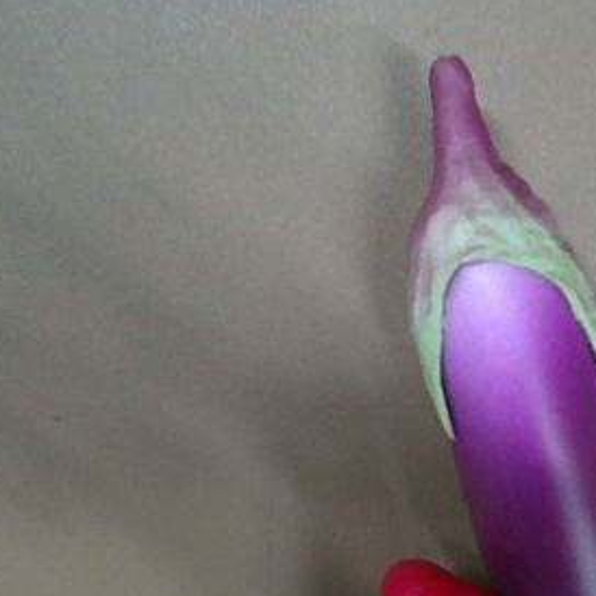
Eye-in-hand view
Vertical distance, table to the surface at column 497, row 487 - 4.0 cm
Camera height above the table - 19.6 cm
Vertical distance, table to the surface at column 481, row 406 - 4.0 cm
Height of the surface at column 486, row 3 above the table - 0.0 cm
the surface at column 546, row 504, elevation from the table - 4.5 cm
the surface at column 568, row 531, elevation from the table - 4.6 cm
